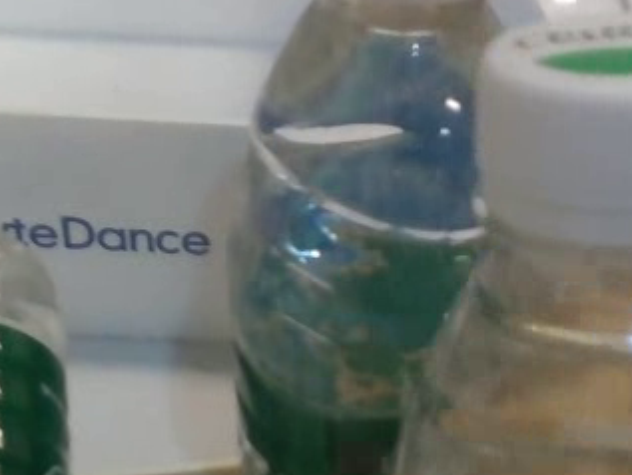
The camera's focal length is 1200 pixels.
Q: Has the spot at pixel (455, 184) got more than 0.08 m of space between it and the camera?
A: Yes.
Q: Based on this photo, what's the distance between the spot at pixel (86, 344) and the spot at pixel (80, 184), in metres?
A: 0.057
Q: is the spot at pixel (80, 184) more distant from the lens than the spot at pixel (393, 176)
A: Yes.
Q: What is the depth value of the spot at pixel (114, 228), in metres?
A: 0.353
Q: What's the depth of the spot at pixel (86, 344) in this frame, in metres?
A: 0.375
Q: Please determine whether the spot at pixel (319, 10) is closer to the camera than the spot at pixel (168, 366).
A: Yes.
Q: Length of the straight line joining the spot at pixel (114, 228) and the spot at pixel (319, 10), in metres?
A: 0.170
